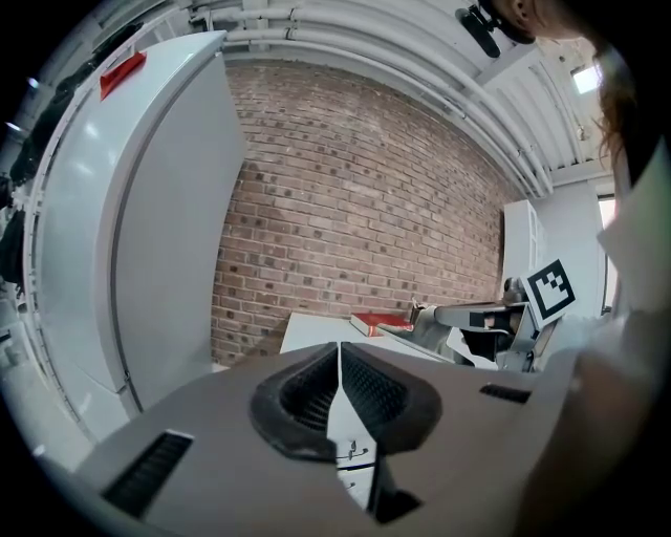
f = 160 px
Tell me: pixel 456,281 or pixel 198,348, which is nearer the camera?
Pixel 198,348 is closer.
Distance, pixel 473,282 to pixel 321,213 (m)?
About 1.258 m.
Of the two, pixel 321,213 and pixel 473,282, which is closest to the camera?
Pixel 321,213 is nearer the lens.
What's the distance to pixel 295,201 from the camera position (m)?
Estimated at 0.734 m.
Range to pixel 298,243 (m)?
Approximately 0.745 m.
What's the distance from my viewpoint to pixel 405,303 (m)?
That's 0.881 m.
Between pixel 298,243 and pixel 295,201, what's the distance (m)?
That's roughly 0.210 m.
